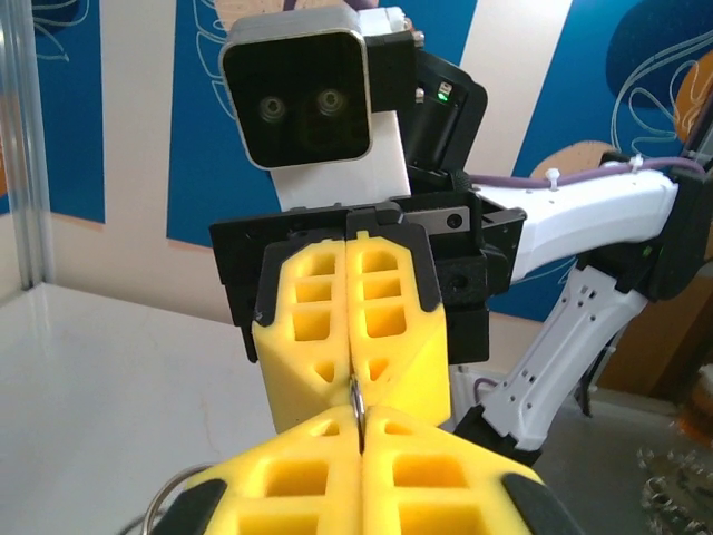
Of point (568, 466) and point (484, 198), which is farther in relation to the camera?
point (568, 466)

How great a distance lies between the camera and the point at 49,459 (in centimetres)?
48.9

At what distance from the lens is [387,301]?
0.387ft

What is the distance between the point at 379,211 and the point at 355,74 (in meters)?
0.044

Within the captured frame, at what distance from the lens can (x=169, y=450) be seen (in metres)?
0.531

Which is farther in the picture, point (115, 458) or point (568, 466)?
point (568, 466)

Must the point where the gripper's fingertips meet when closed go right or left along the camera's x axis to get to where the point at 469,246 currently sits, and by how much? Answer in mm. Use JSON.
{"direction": "right", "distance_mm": 42}

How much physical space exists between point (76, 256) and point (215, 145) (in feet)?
1.157

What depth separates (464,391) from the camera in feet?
2.458

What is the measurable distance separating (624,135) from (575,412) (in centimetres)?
46.8

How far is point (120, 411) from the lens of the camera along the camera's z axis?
1.864 ft

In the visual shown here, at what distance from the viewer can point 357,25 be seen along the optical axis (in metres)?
0.128

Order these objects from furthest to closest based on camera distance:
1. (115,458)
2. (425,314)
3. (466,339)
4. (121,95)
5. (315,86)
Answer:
(121,95) → (115,458) → (466,339) → (315,86) → (425,314)

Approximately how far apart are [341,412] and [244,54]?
10.2 centimetres

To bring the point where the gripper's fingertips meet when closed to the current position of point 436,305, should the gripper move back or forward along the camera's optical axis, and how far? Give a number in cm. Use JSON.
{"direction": "forward", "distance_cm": 2.1}

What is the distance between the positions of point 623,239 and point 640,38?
1.321ft

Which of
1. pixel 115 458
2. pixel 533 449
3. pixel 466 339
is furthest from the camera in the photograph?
pixel 115 458

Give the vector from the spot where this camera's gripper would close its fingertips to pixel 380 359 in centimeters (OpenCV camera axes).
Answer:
(0.4, -1.3, 1.1)

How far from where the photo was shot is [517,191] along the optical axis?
33.1 centimetres

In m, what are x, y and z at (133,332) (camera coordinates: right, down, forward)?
(-0.368, 0.108, 0.715)

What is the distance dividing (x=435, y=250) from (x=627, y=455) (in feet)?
2.388

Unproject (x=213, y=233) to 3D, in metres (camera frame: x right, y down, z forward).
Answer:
(-0.052, -0.012, 0.159)

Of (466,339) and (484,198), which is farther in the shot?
(484,198)

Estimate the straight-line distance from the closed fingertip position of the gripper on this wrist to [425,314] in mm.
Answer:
34

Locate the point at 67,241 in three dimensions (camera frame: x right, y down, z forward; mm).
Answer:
(-525, -46, 787)

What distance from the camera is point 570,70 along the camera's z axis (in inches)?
24.29

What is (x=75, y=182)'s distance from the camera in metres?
0.742
